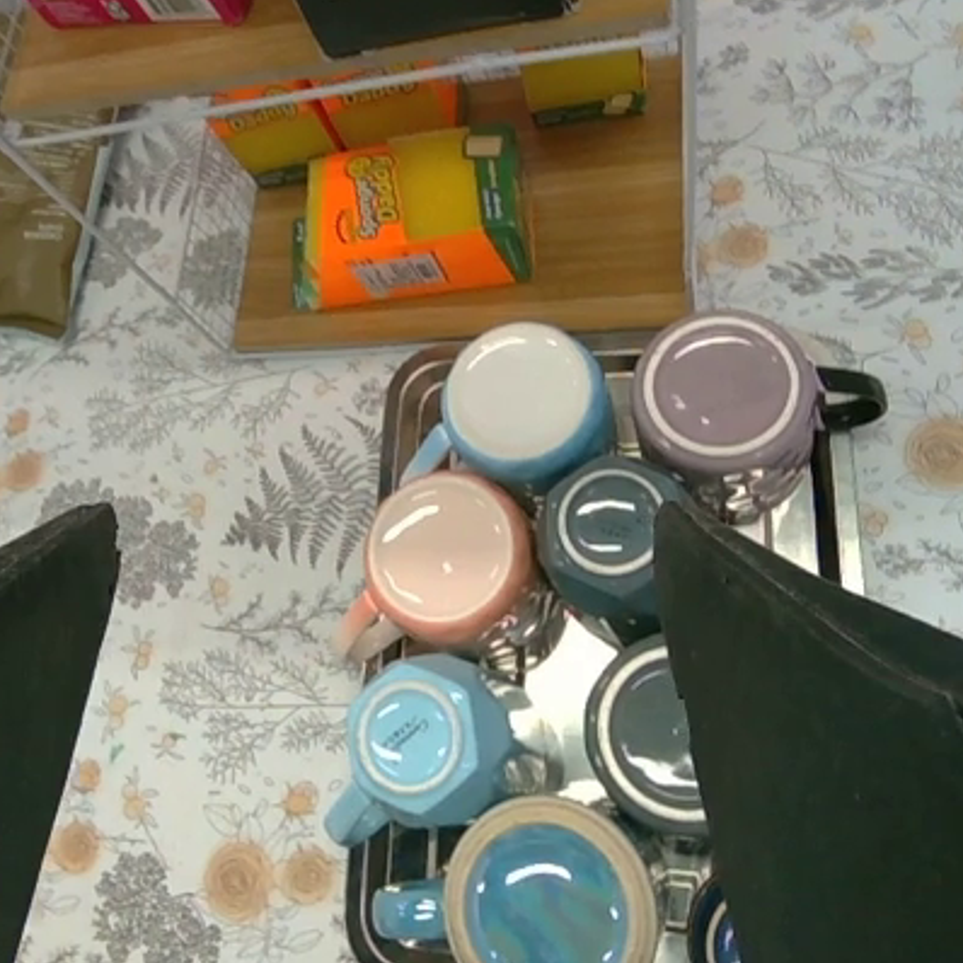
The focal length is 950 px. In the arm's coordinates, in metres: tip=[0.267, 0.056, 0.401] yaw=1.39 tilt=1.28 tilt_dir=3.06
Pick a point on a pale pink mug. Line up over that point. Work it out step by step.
Pale pink mug: pixel (451, 569)
Spot straight below the gripper: (601, 695)
Offset right in the picture ≈ -0.066 m
Offset up in the picture ≈ 0.058 m
Picture right, in the arm's axes = (cos(yaw), sin(yaw)) = (cos(1.39), sin(1.39)) = (0.180, 0.984)
Picture up, in the arm's axes = (-sin(yaw), cos(yaw)) = (-0.984, 0.180)
Move = offset right × picture right + offset up × picture up = -0.066 × (0.180, 0.984) + 0.058 × (-0.984, 0.180) = (-0.069, -0.055) m
Goal = tip + move = (0.267, 0.056) + (-0.069, -0.055) = (0.198, 0.001) m
Length of the move = √((-0.069)² + (-0.055)²) = 0.088 m
Already lined up (within 0.02 m)? 0.088 ≥ 0.02, so no
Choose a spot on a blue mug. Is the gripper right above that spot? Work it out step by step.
Blue mug: pixel (548, 886)
Spot straight below the gripper: (601, 695)
Offset right in the picture ≈ -0.024 m
Offset up in the picture ≈ -0.075 m
Picture right, in the arm's axes = (cos(yaw), sin(yaw)) = (cos(1.39), sin(1.39)) = (0.180, 0.984)
Picture up, in the arm's axes = (-sin(yaw), cos(yaw)) = (-0.984, 0.180)
Move = offset right × picture right + offset up × picture up = -0.024 × (0.180, 0.984) + (-0.075) × (-0.984, 0.180) = (0.069, -0.037) m
Goal = tip + move = (0.267, 0.056) + (0.069, -0.037) = (0.336, 0.019) m
Length of the move = √(0.069² + (-0.037)²) = 0.078 m
Lined up (within 0.02 m)? 0.078 ≥ 0.02, so no
